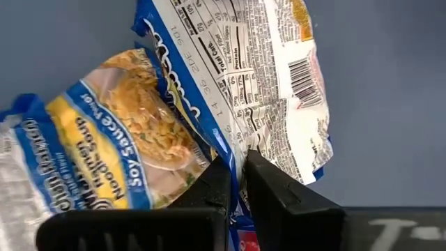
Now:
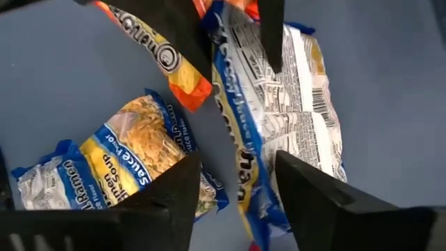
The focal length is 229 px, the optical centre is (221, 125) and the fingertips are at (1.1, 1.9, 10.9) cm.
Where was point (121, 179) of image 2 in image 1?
[98, 148]
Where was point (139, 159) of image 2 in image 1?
[123, 125]
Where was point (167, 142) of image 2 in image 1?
[160, 108]
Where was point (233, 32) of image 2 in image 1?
out of view
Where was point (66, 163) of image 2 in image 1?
[27, 123]
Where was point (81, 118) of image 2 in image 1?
[49, 74]
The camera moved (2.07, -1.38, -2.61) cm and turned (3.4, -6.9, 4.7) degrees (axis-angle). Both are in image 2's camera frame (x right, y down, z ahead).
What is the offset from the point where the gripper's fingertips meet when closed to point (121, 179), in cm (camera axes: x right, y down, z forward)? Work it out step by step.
Same point in image 1: (98, 148)
Lens distortion: small
With the camera's turn undone = (98, 148) rotated by (-3.4, 6.9, -4.7) degrees = (133, 169)
Parallax in x = 133 - 121 = 12 px
Pixels from centre = 133 - 221 = -88 px
Depth = (focal length · move right - pixels from centre · move ahead) / parallax = (229 · 2.07 - (-88) · (-2.61)) / 12 = (474.03 - 229.68) / 12 = 244.35 / 12 = 20.4 cm
Right of the camera = (x - centre x) · depth / focal length = (121 - 221) · 20.4 / 229 = -8.9 cm
Down from the camera = (y - centre y) · depth / focal length = (179 - 125) · 20.4 / 229 = 4.8 cm
Offset = (right, down, depth) - fingertips = (-8.9, 4.8, 20.4) - (1.1, 1.9, 10.9) = (-10.0, 2.9, 9.5) cm
Between the fingers? no
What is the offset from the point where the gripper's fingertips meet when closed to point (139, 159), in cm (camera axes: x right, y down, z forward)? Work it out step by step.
Same point in image 1: (123, 125)
Lens distortion: small
With the camera's turn undone = (123, 125) rotated by (-3.4, 6.9, -4.7) degrees = (155, 145)
Parallax in x = 155 - 139 = 16 px
Pixels from centre = 155 - 221 = -66 px
Depth = (focal length · move right - pixels from centre · move ahead) / parallax = (229 · 2.07 - (-66) · (-2.61)) / 16 = (474.03 - 172.26) / 16 = 301.77 / 16 = 18.9 cm
Right of the camera = (x - centre x) · depth / focal length = (139 - 221) · 18.9 / 229 = -6.8 cm
Down from the camera = (y - centre y) · depth / focal length = (159 - 125) · 18.9 / 229 = 2.8 cm
Offset = (right, down, depth) - fingertips = (-6.8, 2.8, 18.9) - (1.1, 1.9, 10.9) = (-7.9, 0.9, 8.0) cm
Between the fingers? no
